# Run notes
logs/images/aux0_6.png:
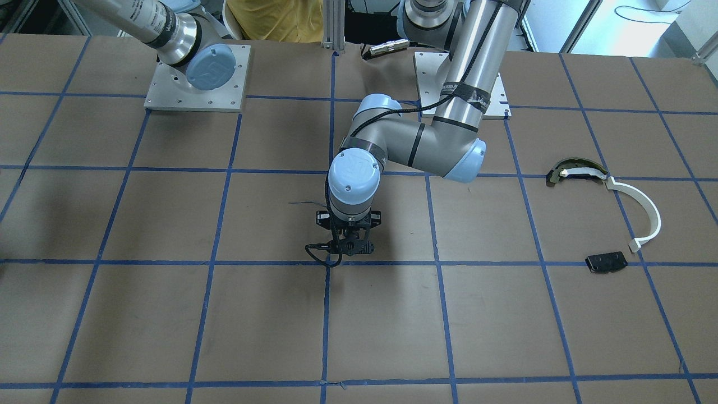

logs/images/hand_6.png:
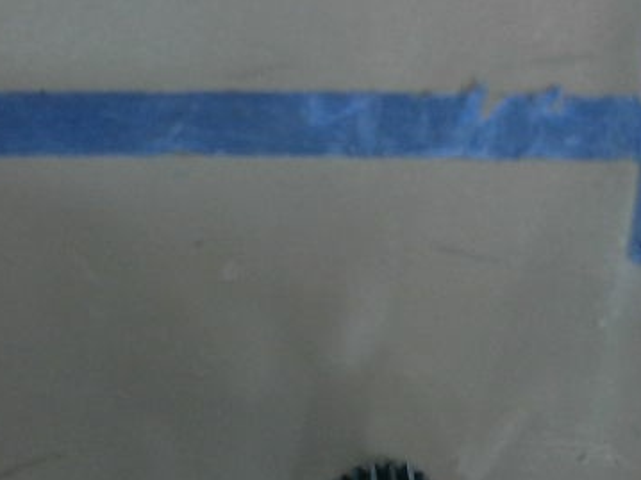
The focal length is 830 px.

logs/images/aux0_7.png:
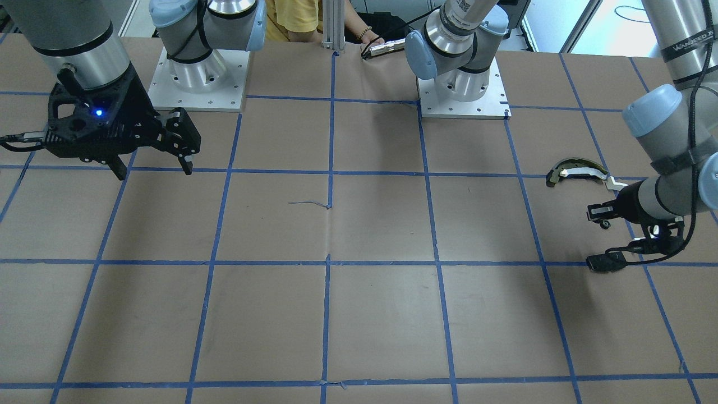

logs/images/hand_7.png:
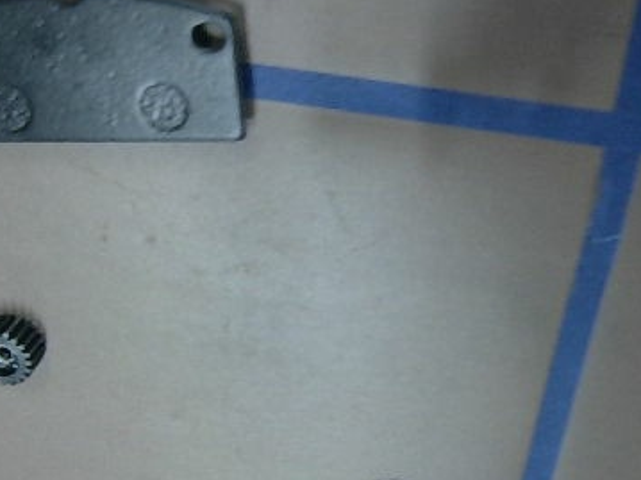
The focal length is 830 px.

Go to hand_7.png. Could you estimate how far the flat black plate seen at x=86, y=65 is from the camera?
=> 8.8 in.
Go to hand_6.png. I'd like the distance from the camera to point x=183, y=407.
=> 5.6 in.
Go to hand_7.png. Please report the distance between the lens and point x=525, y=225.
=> 9.4 in.
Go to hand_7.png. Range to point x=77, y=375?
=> 11.0 in.
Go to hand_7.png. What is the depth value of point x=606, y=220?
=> 9.3 in.
